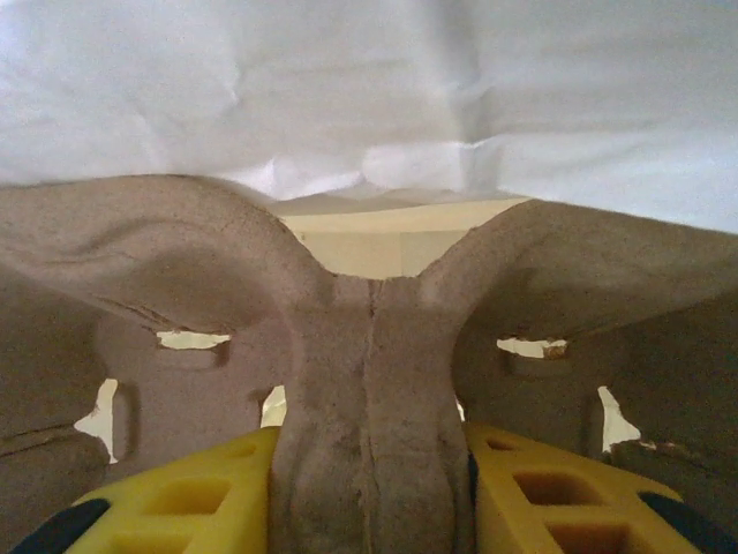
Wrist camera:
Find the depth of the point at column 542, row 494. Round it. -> 0.07 meters.
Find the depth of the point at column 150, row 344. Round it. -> 0.11 meters.
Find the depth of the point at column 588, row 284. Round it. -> 0.09 meters.
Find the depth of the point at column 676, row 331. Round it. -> 0.10 meters.
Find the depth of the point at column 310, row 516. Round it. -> 0.07 meters.
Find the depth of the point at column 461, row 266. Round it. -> 0.07 meters.
